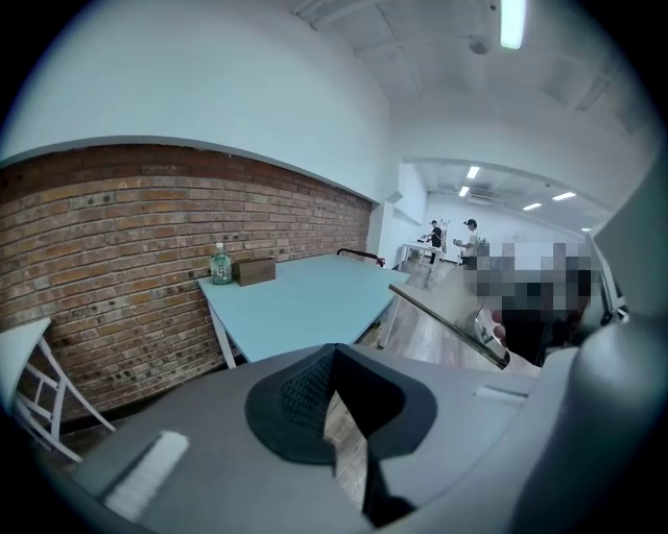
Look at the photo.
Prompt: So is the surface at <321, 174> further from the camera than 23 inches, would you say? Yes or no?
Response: yes

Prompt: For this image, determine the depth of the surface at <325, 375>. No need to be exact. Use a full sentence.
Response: The surface at <325, 375> sits 9 centimeters from the camera.

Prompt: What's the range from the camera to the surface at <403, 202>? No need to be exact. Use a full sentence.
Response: Seen from the camera, the surface at <403, 202> lies at a depth of 291 centimeters.

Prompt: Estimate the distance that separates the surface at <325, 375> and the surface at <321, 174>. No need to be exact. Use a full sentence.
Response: The surface at <321, 174> lies at a distance from the surface at <325, 375> of about 121 centimeters.

